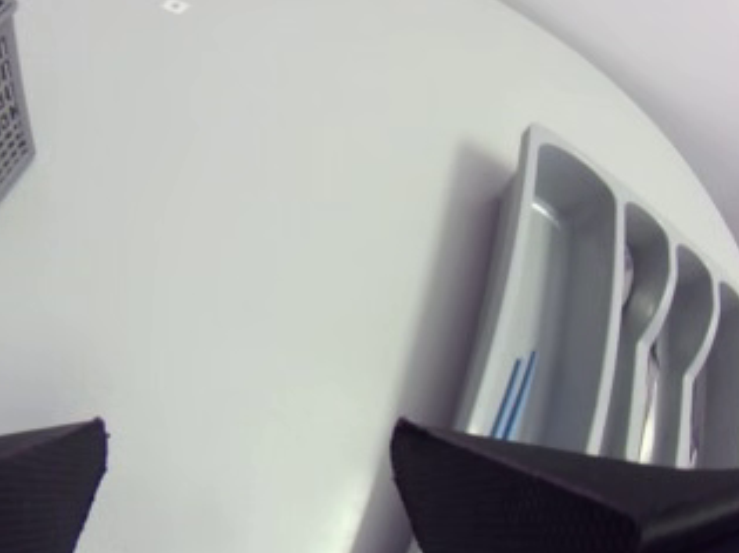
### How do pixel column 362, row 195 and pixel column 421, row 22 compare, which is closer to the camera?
pixel column 362, row 195

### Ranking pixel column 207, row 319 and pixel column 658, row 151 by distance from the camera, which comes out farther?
pixel column 658, row 151

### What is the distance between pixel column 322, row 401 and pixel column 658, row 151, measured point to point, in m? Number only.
0.499

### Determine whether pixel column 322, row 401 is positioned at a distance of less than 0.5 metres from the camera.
Yes.

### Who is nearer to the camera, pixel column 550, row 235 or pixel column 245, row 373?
pixel column 245, row 373

